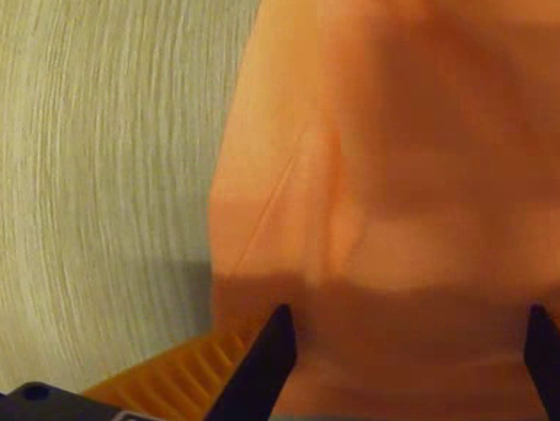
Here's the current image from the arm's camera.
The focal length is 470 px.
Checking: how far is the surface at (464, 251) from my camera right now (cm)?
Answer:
14.1cm
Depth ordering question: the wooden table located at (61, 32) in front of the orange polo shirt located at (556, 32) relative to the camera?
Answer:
no
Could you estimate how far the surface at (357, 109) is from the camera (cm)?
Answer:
14.7cm
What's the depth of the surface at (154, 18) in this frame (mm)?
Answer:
174mm
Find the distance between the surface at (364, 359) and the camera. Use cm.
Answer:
15.9cm
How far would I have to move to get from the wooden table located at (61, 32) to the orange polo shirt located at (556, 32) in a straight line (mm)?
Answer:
210mm
